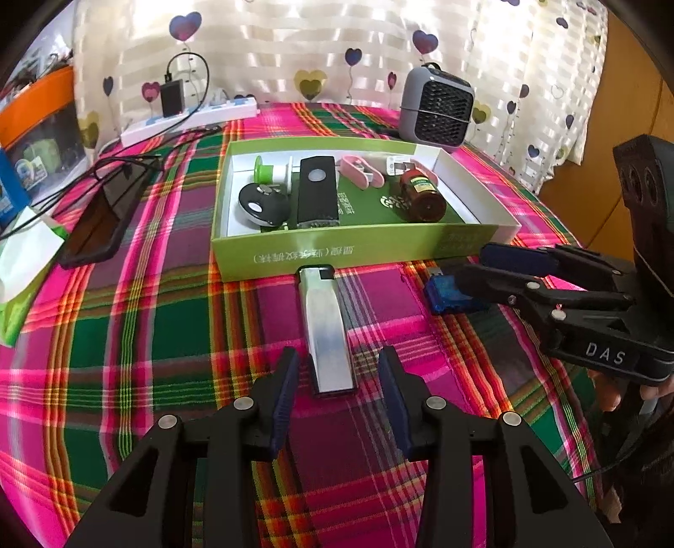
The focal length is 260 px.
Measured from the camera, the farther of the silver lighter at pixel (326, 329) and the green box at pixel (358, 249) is the green box.
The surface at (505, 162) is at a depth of 749 mm.
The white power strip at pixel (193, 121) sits 319 mm from the camera.
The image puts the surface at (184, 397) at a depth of 105 mm.
